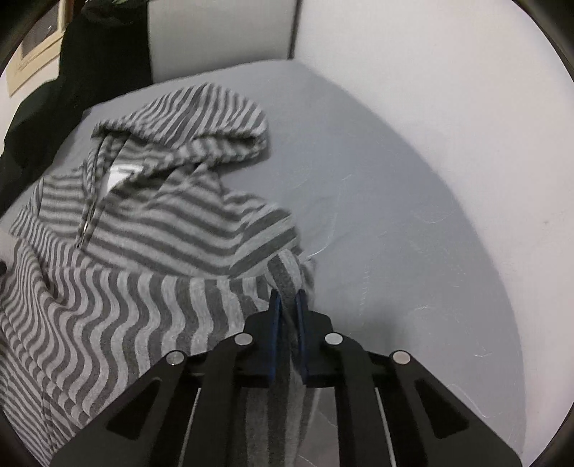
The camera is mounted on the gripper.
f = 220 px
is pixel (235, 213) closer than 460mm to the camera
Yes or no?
Yes.
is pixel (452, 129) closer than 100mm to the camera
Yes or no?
No.
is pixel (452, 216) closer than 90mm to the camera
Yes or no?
No.
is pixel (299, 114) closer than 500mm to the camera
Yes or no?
Yes.
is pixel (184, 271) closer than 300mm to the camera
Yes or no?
Yes.
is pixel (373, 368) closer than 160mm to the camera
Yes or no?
Yes.
